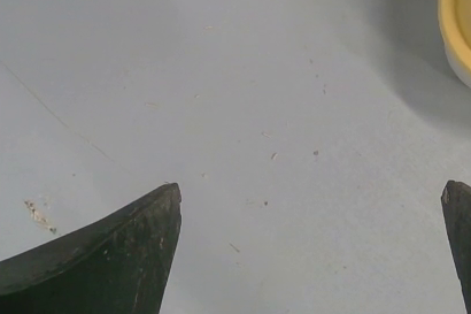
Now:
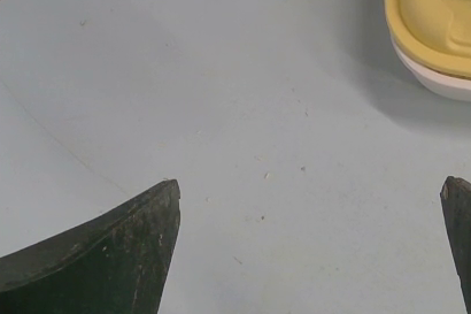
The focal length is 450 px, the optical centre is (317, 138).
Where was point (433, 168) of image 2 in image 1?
[456, 170]
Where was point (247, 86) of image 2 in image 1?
[259, 51]
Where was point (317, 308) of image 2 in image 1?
[320, 307]
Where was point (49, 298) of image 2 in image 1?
on the gripper
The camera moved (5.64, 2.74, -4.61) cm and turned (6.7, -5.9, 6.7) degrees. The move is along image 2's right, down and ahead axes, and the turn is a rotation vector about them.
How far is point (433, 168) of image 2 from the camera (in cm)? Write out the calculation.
Same point in image 1: (456, 170)
Lens distortion: small
Corrected for the turn = (456, 170) rotated by (-6.7, 5.9, -6.7) degrees = (517, 206)
Parallax in x = 517 - 433 = 84 px
Pixels from centre = 517 - 317 = 200 px
Depth = (focal length * move right - pixels from centre * move ahead) / parallax = (450 * 5.64 - 200 * (-4.61)) / 84 = (2538 - (-922)) / 84 = 3460 / 84 = 41.2 cm
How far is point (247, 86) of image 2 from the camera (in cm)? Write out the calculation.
Same point in image 1: (259, 51)
Lens distortion: small
Corrected for the turn = (259, 51) rotated by (-6.7, 5.9, -6.7) degrees = (300, 110)
Parallax in x = 300 - 247 = 53 px
Pixels from centre = 300 - 317 = -17 px
Depth = (focal length * move right - pixels from centre * move ahead) / parallax = (450 * 5.64 - (-17) * (-4.61)) / 53 = (2538 - 78.37) / 53 = 2459.63 / 53 = 46.4 cm
